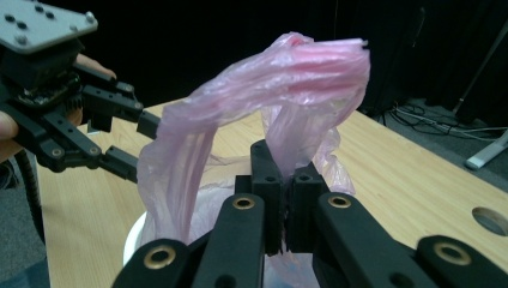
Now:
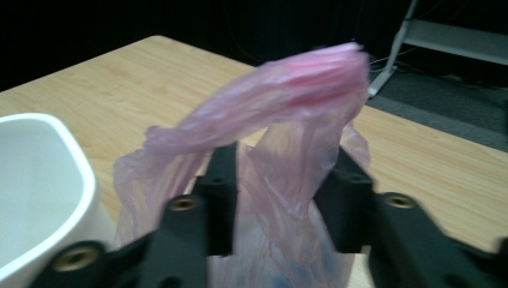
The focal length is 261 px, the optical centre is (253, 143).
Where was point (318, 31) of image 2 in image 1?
[420, 84]
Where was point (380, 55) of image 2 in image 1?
[492, 123]
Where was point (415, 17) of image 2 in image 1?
out of view
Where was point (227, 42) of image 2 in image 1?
hidden
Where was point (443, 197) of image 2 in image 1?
out of view
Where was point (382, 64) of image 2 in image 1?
[495, 133]
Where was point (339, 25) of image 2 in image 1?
[448, 82]
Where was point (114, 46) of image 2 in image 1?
[227, 65]
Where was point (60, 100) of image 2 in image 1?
hidden
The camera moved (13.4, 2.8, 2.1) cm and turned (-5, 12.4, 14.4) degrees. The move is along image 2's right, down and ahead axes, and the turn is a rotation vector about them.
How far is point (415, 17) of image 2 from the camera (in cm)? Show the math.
Match in image 1: out of view, so can't triangulate
Estimated depth ≈ 165.0 cm
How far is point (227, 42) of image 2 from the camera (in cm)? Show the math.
Match in image 1: hidden, so can't triangulate
Estimated depth ≈ 164.4 cm
